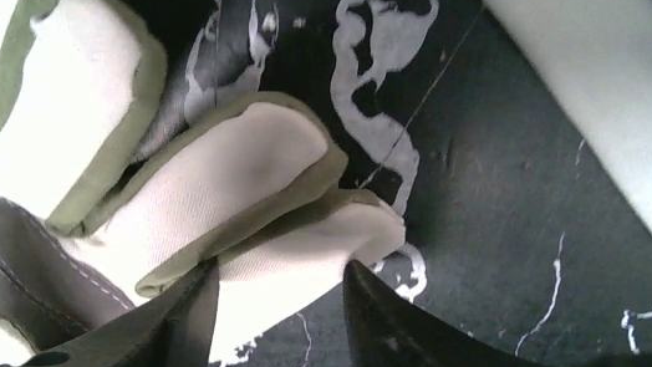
* **jaw tip to the glove @ <21, 64> distance:** 8.7 centimetres.
